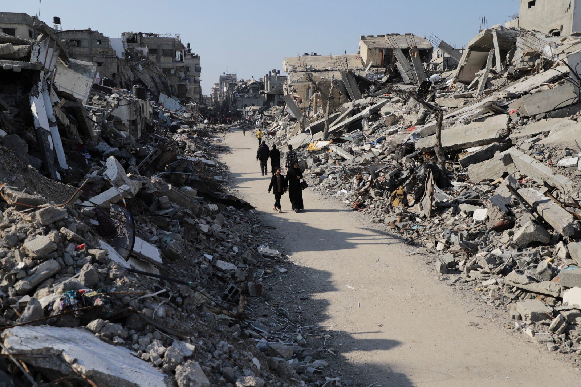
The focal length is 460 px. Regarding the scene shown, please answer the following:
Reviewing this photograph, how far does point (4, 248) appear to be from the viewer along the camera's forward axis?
3.78m

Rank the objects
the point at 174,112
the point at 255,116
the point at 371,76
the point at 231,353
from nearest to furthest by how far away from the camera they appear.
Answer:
the point at 231,353 < the point at 371,76 < the point at 174,112 < the point at 255,116

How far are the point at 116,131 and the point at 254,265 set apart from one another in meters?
8.48

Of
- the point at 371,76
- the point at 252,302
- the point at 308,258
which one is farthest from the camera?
the point at 371,76

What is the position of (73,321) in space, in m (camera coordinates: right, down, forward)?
(-1.57, 0.93, 3.30)

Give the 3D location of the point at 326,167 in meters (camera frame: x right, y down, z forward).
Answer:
(1.18, -0.84, 14.69)

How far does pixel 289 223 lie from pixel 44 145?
4814 millimetres

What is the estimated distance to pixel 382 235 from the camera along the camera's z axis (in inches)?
343

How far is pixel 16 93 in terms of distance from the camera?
8.82m

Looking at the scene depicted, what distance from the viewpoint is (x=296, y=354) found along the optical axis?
15.8 ft

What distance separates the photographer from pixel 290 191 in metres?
10.4

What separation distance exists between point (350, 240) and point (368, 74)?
72.4ft

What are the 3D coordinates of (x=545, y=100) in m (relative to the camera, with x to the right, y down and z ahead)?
(6.39, -2.33, 11.39)

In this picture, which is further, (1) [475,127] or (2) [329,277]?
(1) [475,127]

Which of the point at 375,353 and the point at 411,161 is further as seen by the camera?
the point at 411,161

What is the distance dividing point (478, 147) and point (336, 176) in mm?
3957

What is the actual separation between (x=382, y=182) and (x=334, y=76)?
2221 centimetres

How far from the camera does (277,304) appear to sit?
6.05 m

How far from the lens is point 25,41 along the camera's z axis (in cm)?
972

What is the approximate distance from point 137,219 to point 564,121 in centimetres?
939

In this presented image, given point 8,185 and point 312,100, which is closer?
point 8,185

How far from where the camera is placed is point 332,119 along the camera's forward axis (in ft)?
75.4

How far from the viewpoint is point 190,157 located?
16.4 m
